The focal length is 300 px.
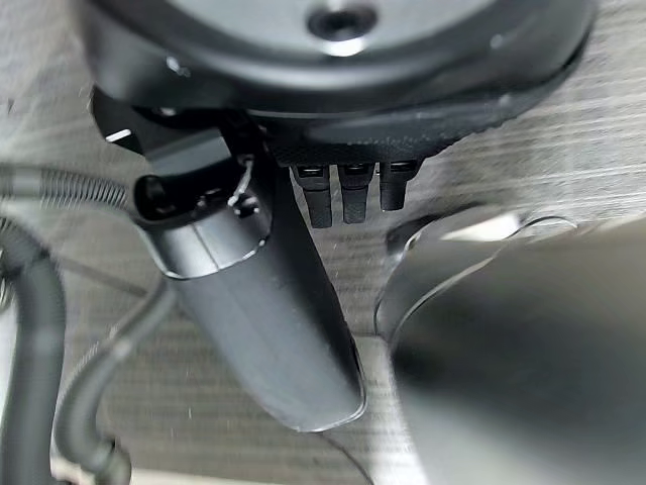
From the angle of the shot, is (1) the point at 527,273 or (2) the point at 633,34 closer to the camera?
(1) the point at 527,273

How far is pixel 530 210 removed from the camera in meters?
0.546

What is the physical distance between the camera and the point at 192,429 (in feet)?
2.477

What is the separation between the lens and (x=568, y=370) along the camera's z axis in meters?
0.085

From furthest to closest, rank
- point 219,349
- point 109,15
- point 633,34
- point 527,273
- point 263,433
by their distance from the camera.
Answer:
point 263,433
point 633,34
point 527,273
point 219,349
point 109,15

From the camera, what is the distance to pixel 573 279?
0.099 metres

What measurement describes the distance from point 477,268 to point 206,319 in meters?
0.115

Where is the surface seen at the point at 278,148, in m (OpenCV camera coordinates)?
(-0.010, -0.025, 0.072)

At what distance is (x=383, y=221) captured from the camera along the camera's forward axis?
1.962ft

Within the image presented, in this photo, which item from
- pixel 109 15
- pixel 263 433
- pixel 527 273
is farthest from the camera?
pixel 263 433

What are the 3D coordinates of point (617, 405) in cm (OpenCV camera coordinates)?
(7.1, 3.7, 7.2)

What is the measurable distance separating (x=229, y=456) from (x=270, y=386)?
0.830 m

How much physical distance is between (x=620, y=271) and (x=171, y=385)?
85.8 centimetres

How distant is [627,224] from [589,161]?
22.08 inches

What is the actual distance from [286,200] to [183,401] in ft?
2.749

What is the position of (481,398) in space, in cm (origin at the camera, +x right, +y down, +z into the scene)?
(5.2, 4.8, 10.0)

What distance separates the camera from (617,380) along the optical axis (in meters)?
0.075

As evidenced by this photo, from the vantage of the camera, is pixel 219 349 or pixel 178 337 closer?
pixel 219 349

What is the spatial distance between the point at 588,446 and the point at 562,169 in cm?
60.6

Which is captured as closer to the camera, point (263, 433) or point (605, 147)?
point (605, 147)

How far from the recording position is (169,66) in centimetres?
4.6

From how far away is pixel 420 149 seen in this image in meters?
0.069

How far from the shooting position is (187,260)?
59 millimetres
